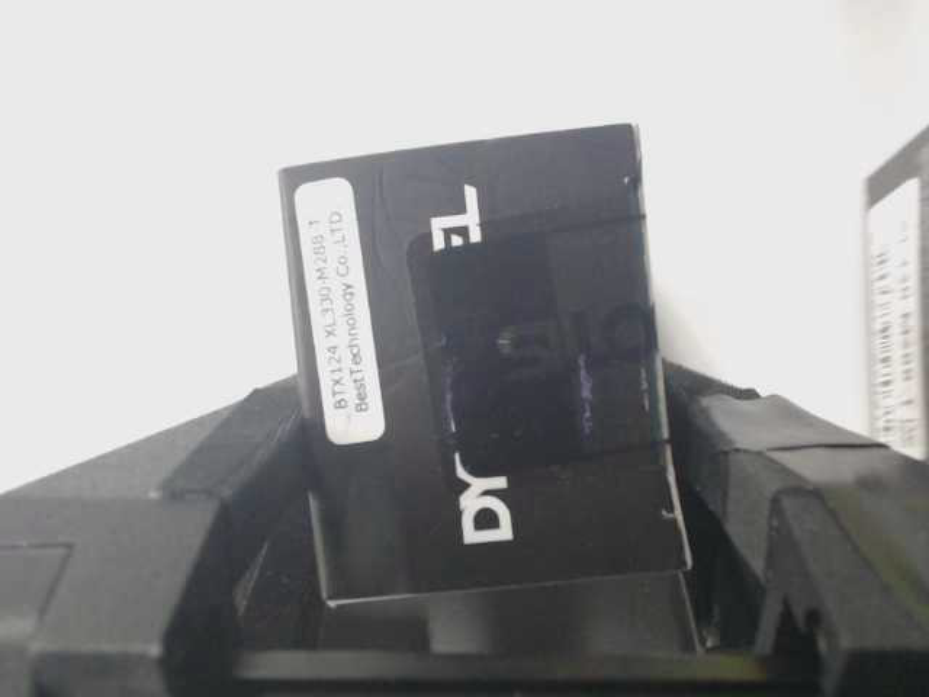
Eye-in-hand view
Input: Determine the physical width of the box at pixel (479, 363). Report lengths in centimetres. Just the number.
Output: 4.7
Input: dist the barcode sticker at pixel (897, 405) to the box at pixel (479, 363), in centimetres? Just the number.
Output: 8.3
